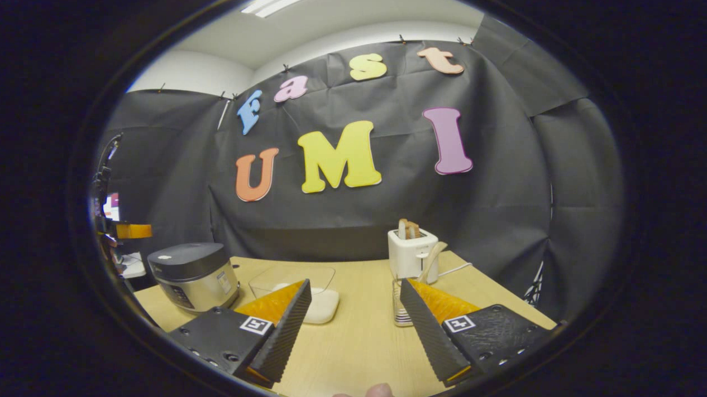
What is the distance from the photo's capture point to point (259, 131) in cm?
92.1

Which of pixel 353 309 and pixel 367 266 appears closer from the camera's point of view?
pixel 353 309

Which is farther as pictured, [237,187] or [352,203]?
[237,187]

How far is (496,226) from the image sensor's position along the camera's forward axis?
0.559m

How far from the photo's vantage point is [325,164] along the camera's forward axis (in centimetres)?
76.7

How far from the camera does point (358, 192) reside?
72.1cm

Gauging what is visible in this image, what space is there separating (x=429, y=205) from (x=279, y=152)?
75.1 centimetres

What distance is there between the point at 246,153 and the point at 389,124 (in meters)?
0.819

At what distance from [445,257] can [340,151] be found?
2.129ft

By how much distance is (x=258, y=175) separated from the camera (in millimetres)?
885

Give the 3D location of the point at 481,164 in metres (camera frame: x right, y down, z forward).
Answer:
(0.490, -0.162, 0.576)

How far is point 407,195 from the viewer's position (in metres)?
0.661

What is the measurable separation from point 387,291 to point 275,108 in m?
1.163

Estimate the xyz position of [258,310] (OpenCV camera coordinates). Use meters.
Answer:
(-0.059, 0.076, 0.081)

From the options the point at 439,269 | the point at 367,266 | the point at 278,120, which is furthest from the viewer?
the point at 278,120

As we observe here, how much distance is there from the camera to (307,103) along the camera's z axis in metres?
0.827

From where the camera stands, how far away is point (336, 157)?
752mm

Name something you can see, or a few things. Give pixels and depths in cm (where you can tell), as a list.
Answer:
- white toaster (412, 253): 43.8 cm
- wire chopstick holder (402, 301)
